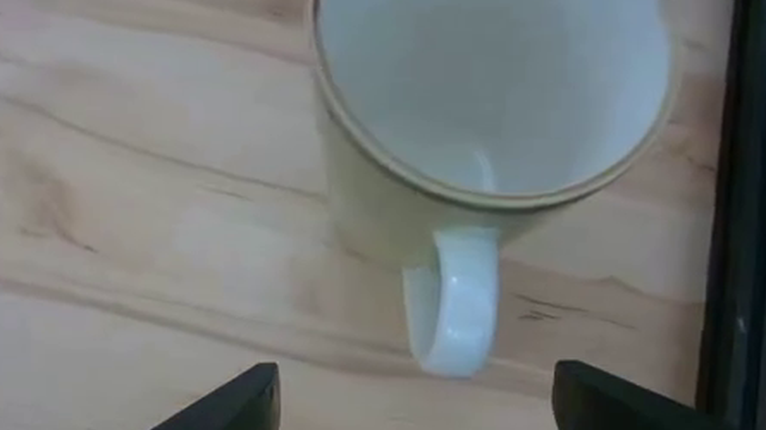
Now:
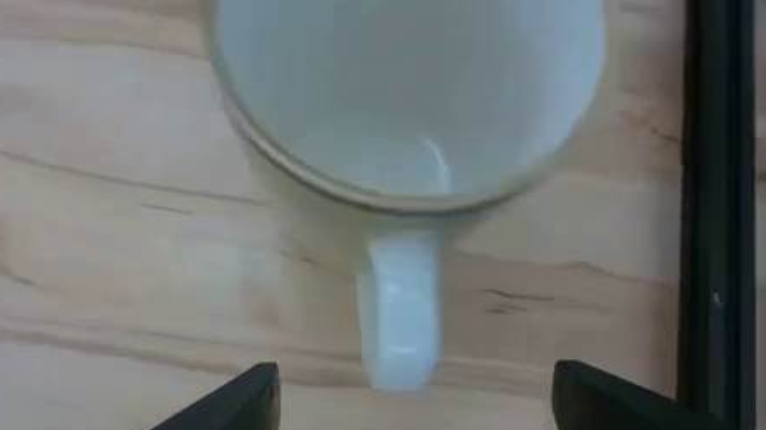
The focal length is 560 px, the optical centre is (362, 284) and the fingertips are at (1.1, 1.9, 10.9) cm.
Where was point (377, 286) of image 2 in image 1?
[441, 275]
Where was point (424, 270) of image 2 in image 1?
[485, 265]
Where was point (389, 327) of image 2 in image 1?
[448, 314]
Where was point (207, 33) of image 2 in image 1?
[310, 20]
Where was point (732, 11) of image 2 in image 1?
out of view
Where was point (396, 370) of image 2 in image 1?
[449, 355]
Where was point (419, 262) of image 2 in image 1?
[481, 257]
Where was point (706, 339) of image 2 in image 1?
[727, 362]
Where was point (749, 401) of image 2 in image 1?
[765, 424]
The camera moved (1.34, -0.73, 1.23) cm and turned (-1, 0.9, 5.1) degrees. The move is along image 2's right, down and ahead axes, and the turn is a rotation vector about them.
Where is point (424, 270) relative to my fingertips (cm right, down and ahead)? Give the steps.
Same point in image 1: (485, 265)
Lens distortion: small
With the camera's turn undone = (485, 265) rotated by (1, -0.9, -5.1) degrees = (473, 245)
Disparity in x = 473 - 424 = 49 px
Pixels from centre = 473 - 362 = 111 px
Depth = (focal length * move right - pixels from centre * move ahead) / disparity = (560 * 1.34 - 111 * 1.23) / 49 = (750.4 - 136.53) / 49 = 613.87 / 49 = 12.5 cm
Right of the camera = (x - centre x) * depth / focal length = (424 - 362) * 12.5 / 560 = 1.4 cm
Down from the camera = (y - centre y) * depth / focal length = (270 - 284) * 12.5 / 560 = -0.3 cm
Offset = (right, down, depth) - fingertips = (1.4, -0.3, 12.5) - (1.1, 1.9, 10.9) = (0.3, -2.2, 1.6) cm
Is that point where the fingertips would close? no
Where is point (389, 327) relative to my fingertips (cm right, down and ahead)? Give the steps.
Same point in image 1: (448, 314)
Lens distortion: small
With the camera's turn undone = (448, 314) rotated by (1, -0.9, -5.1) degrees = (441, 297)
Disparity in x = 441 - 389 = 52 px
Pixels from centre = 441 - 362 = 79 px
Depth = (focal length * move right - pixels from centre * move ahead) / disparity = (560 * 1.34 - 79 * 1.23) / 52 = (750.4 - 97.17) / 52 = 653.23 / 52 = 12.6 cm
Right of the camera = (x - centre x) * depth / focal length = (389 - 362) * 12.6 / 560 = 0.6 cm
Down from the camera = (y - centre y) * depth / focal length = (327 - 284) * 12.6 / 560 = 1.0 cm
Offset = (right, down, depth) - fingertips = (0.6, 1.0, 12.6) - (1.1, 1.9, 10.9) = (-0.5, -0.9, 1.7) cm
Is that point where the fingertips would close? no
